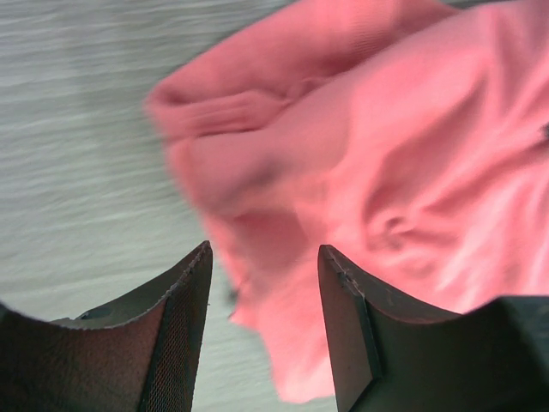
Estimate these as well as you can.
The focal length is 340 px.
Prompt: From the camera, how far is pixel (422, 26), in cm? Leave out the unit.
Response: 15.3

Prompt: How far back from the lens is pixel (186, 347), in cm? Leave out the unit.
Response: 10.0

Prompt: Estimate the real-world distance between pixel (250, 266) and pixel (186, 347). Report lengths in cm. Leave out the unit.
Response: 7.0

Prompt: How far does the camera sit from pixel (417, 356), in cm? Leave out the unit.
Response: 5.3

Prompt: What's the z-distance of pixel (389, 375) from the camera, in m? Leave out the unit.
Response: 0.065

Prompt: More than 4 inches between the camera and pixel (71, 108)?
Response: Yes

